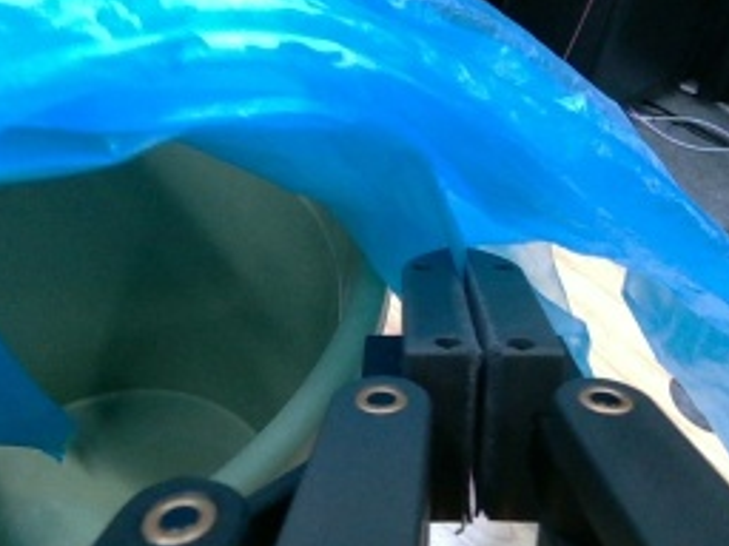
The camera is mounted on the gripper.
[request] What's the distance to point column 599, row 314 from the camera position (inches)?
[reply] 16.7 in
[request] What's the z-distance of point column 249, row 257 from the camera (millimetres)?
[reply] 252 mm
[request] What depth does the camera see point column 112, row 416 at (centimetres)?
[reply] 28.9 cm
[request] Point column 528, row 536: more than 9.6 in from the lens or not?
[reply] yes
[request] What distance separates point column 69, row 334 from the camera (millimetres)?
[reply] 276 mm
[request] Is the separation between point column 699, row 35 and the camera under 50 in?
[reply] no
